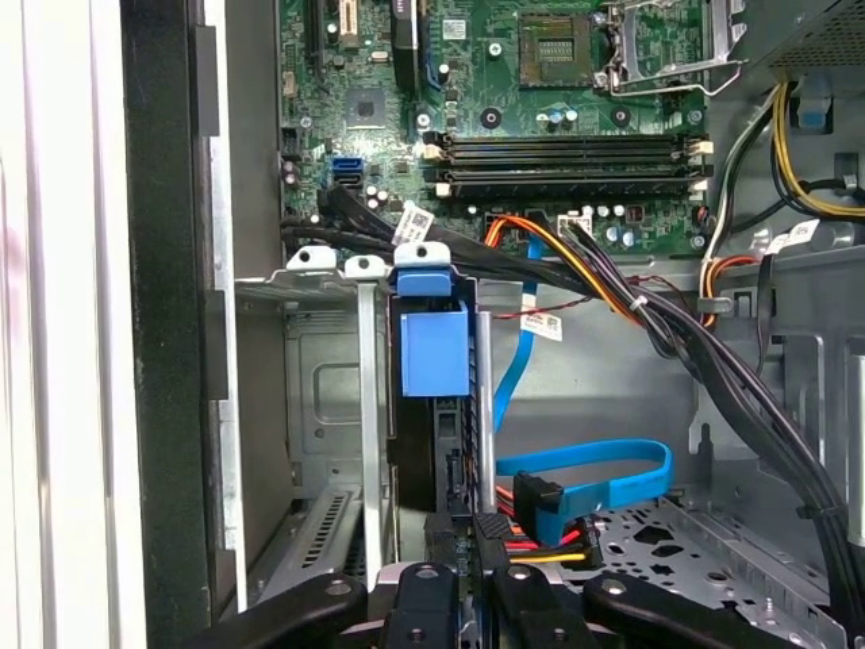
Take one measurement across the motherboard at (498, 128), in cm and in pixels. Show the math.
Real size ≈ 24.7 cm
Endpoints: (281, 128), (704, 128)
Size in the image = 704 - 281 = 423 px
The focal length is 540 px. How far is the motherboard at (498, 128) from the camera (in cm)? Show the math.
Distance from the camera = focal length × real size / size in the image = 540 × 24.7 / 423 = 31.5 cm
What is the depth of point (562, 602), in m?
0.109
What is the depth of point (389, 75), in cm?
31.0
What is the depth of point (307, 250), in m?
0.170
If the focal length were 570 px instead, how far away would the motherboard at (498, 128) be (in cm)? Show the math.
Distance from the camera = focal length × real size / size in the image = 570 × 24.7 / 423 = 33.3 cm
